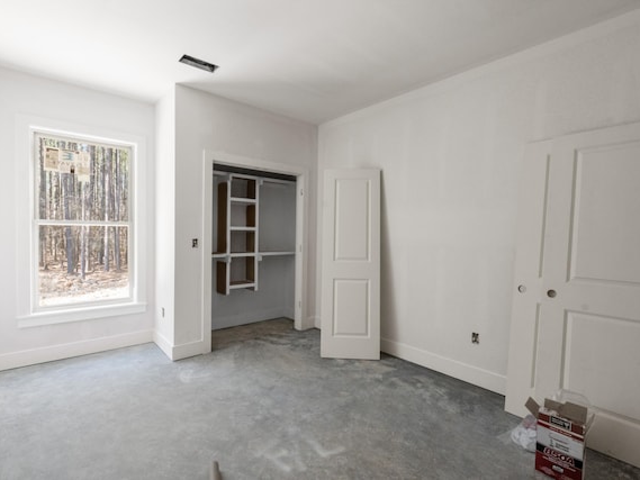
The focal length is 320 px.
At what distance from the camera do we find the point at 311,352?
11.9ft

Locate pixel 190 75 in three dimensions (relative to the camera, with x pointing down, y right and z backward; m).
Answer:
(-1.59, -1.25, -3.14)

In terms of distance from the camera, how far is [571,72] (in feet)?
7.84

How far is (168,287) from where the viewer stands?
3.51m

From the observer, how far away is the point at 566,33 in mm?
2379

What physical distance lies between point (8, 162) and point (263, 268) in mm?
3084

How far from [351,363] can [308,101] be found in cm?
291

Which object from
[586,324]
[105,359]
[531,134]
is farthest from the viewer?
[105,359]

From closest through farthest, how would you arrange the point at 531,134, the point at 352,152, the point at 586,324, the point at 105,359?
the point at 586,324 → the point at 531,134 → the point at 105,359 → the point at 352,152

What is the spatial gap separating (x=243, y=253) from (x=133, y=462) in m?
2.78

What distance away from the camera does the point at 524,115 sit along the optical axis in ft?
8.62

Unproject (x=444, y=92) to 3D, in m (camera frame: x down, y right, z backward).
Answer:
(-1.42, 1.20, -3.13)

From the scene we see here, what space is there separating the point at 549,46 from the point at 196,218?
348cm

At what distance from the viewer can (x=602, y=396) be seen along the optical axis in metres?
2.09

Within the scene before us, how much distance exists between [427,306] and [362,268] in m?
0.77

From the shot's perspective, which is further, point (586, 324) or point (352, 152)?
point (352, 152)

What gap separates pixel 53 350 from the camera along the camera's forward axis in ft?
10.7

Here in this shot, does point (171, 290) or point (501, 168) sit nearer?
point (501, 168)

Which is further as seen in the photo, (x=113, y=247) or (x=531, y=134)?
(x=113, y=247)

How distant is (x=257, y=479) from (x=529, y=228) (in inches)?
97.3

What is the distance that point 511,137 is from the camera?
2.70 meters

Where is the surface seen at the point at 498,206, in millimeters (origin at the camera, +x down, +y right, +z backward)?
(-288, 1531, -2784)

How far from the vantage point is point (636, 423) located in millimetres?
1978
